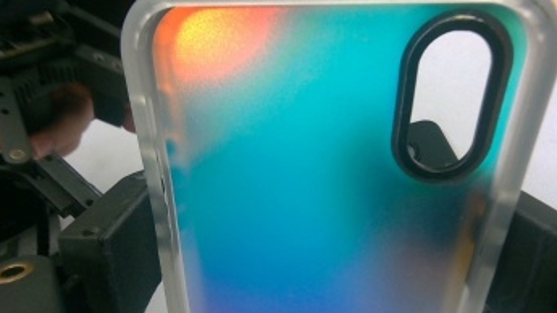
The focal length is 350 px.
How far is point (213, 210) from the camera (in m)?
0.081
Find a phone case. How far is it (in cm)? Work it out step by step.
Location: (331, 237)
Endpoints: (150, 193), (517, 193)
Apparent size = 517 - 150 = 367 px
Real size ≈ 8.1 cm
Depth = focal length · real size / apparent size = 350 · 8.1 / 367 = 7.7 cm
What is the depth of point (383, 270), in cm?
8.5
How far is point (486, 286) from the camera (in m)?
0.084
